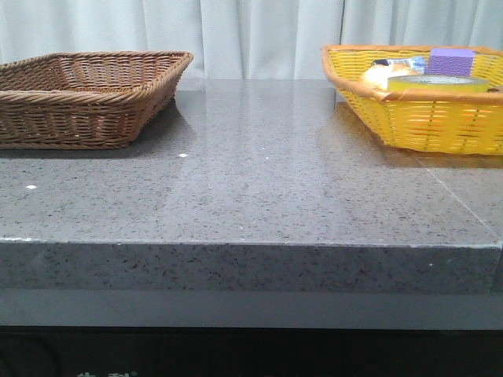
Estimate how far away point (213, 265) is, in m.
0.258
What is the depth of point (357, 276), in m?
0.259
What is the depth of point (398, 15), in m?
0.824
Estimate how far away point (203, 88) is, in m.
0.849
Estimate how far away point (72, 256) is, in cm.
25.7
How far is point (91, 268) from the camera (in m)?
0.261
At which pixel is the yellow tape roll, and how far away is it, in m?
(416, 81), 0.510 m
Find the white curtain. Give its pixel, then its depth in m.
(225, 39), 0.799 m
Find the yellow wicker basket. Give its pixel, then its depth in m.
(442, 119), 0.344 m
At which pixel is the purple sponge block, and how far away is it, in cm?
(439, 61), 59.2 cm
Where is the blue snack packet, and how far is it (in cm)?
(416, 64), 63.3 cm
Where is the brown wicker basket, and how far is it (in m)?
(57, 100), 0.352 m
